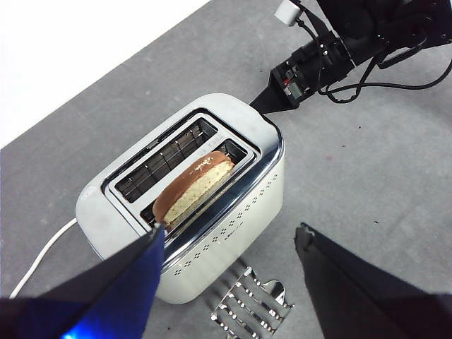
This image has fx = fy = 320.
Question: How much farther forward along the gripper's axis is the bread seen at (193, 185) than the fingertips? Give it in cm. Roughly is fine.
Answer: 18 cm.

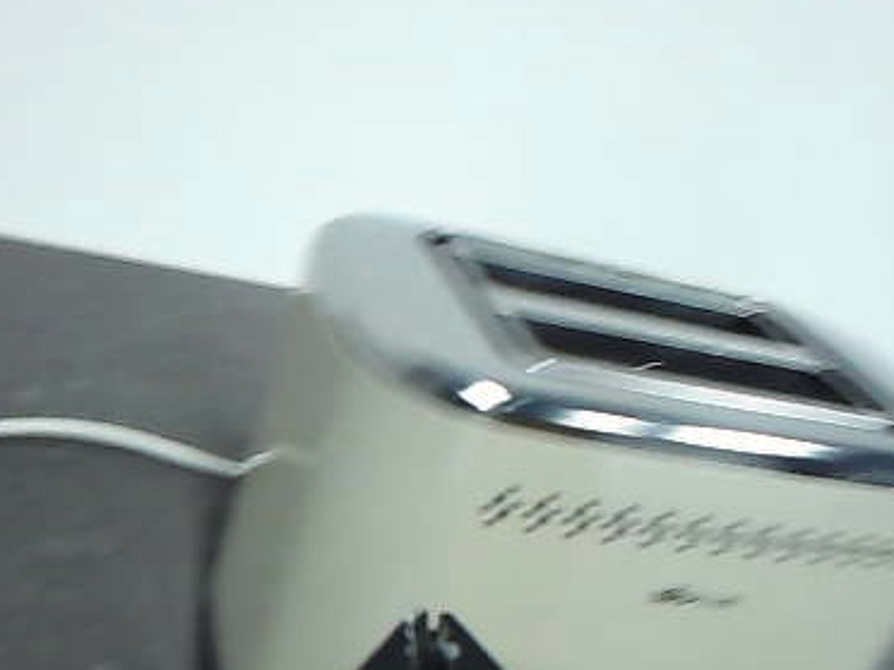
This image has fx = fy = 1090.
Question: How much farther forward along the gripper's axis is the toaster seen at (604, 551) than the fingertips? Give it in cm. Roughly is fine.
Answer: 18 cm.

